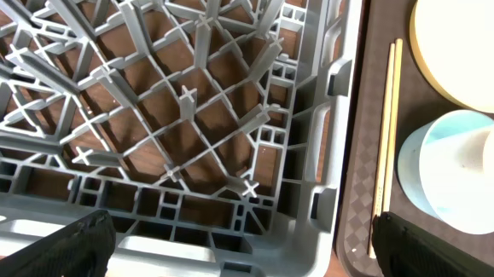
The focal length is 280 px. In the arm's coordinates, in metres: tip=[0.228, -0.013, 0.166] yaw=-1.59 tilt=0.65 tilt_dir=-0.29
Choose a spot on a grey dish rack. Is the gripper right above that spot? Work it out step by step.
Grey dish rack: pixel (270, 245)
Where the gripper would land: (204, 196)
Gap right in the image ≈ 0.052 m
Gap up in the image ≈ -0.038 m
Image right, in the arm's axes = (cos(yaw), sin(yaw)) = (cos(-1.59), sin(-1.59)) = (-0.019, -1.000)
Image up, in the arm's axes = (-sin(yaw), cos(yaw)) = (1.000, -0.019)
Move = gap right × image right + gap up × image up = 0.052 × (-0.019, -1.000) + (-0.038) × (1.000, -0.019) = (-0.039, -0.051) m
Target = tip + move = (0.228, -0.013) + (-0.039, -0.051) = (0.189, -0.064) m
Distance to move = √((-0.039)² + (-0.051)²) = 0.064 m
Lined up (within 0.02 m)? 0.064 ≥ 0.02, so no
